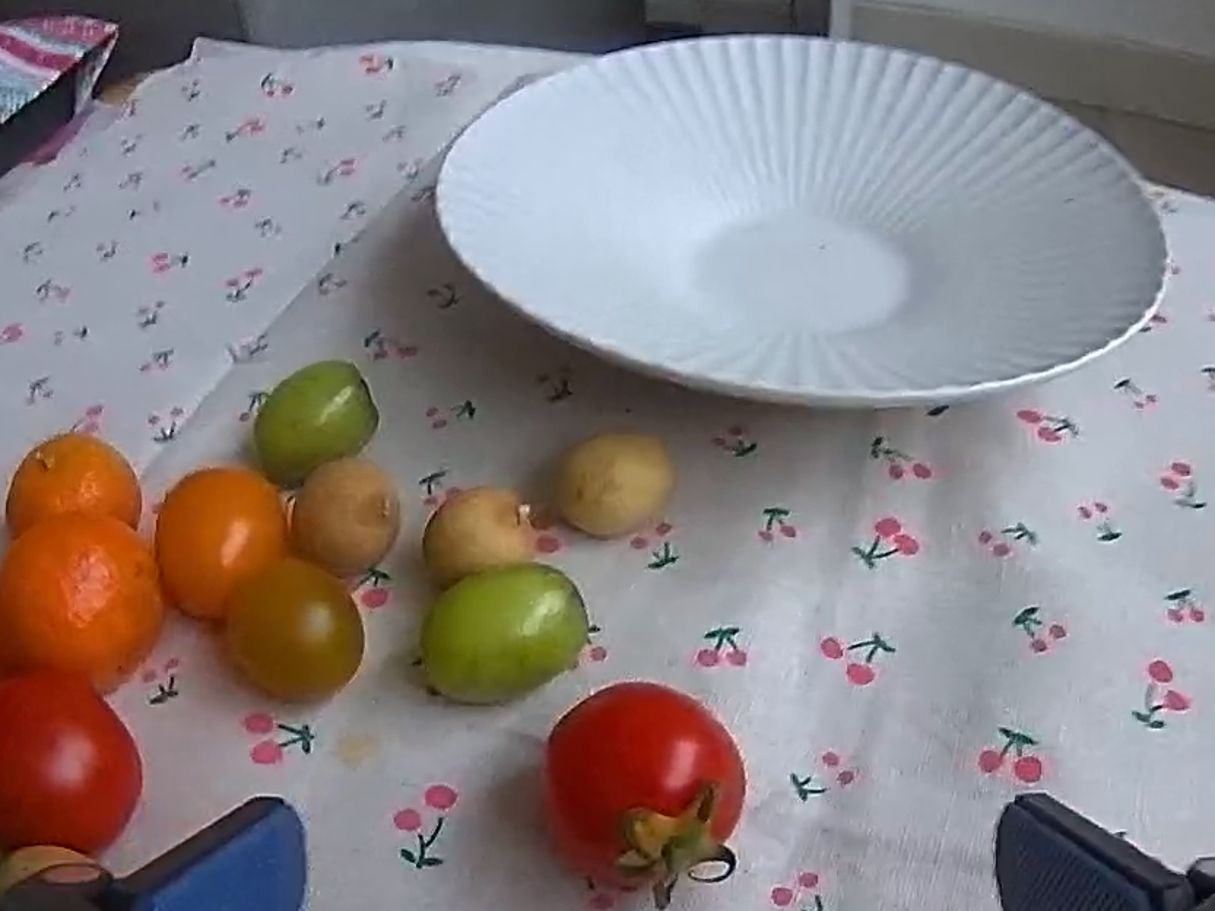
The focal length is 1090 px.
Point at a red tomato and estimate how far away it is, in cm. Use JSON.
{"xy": [646, 784], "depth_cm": 18.1}
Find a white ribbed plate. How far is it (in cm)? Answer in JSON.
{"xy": [751, 218], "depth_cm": 34.3}
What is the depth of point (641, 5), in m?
1.14
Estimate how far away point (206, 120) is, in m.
0.43
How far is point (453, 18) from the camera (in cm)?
68.1
